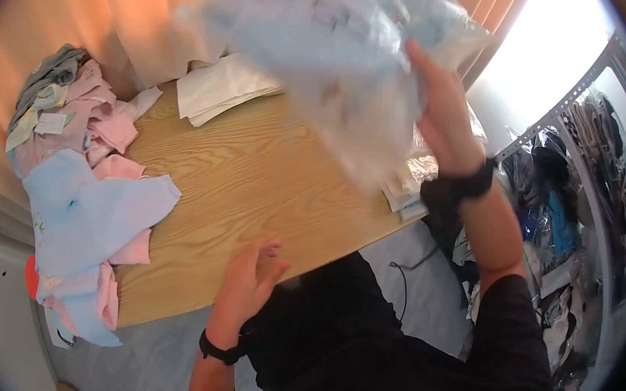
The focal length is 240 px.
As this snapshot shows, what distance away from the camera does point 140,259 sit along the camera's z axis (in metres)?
0.335

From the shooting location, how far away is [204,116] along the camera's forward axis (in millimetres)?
455

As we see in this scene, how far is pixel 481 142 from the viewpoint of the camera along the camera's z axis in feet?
1.513

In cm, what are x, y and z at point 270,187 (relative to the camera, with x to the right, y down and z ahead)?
(-8.0, -1.4, 43.2)

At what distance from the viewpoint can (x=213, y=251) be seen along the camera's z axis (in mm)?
375

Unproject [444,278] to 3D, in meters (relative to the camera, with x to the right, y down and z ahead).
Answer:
(0.752, 0.471, 1.120)

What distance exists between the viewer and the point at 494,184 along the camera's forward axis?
0.710ft

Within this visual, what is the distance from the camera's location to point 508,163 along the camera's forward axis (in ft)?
2.205

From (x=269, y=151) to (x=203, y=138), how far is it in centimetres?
15.4

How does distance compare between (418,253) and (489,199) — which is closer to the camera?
(489,199)

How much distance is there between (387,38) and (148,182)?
1.493 feet

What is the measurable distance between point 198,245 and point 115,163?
265 millimetres

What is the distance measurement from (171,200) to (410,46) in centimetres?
45.3

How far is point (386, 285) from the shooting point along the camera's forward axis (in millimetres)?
1124

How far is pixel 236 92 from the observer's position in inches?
18.42

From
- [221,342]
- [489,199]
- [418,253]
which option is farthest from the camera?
[418,253]

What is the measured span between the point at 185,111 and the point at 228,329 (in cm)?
44.7

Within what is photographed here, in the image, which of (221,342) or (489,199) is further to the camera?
(221,342)

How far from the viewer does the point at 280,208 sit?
16.54 inches

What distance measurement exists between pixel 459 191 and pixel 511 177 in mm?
726

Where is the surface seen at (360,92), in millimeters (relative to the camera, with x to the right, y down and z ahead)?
(42, -89, 186)

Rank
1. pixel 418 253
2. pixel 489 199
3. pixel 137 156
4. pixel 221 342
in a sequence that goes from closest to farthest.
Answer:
pixel 489 199 < pixel 221 342 < pixel 137 156 < pixel 418 253
